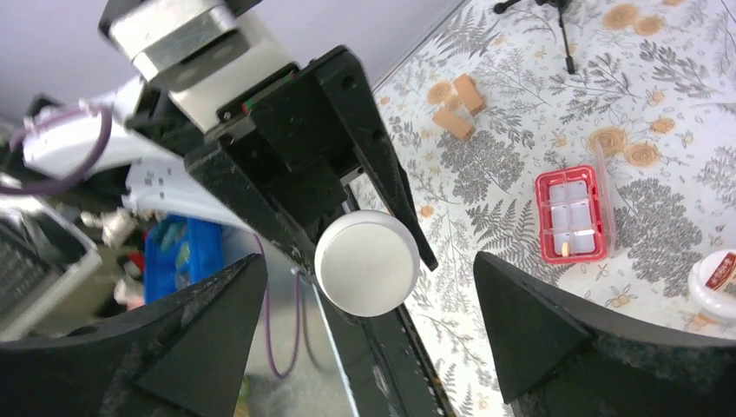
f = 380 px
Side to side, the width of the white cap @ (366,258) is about five centimetres.
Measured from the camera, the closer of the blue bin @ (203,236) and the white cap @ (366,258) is the white cap.
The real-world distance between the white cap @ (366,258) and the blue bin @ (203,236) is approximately seventy-nine centimetres.
